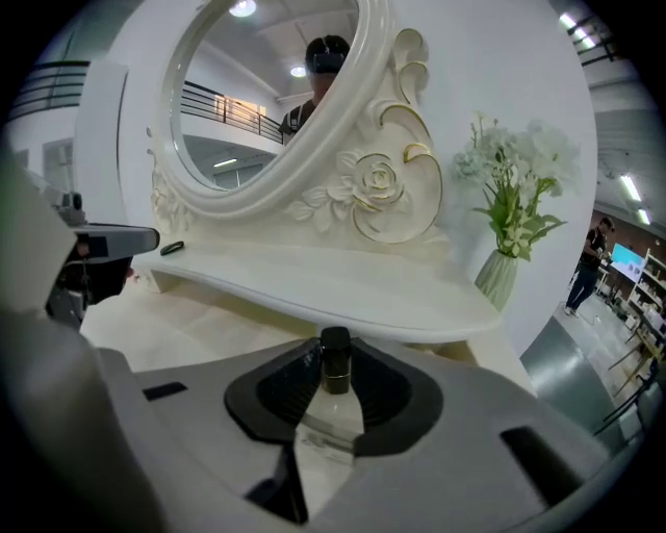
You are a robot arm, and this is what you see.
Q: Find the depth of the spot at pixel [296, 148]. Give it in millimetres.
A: It's 169 millimetres away.
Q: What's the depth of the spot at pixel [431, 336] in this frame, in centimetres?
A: It's roughly 10 centimetres from the lens.
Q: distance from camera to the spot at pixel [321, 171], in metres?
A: About 0.19 metres.
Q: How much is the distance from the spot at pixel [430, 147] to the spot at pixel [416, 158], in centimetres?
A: Estimated: 2 centimetres.
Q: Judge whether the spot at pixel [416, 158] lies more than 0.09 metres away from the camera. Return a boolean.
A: true
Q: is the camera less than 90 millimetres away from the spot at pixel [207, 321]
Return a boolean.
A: false
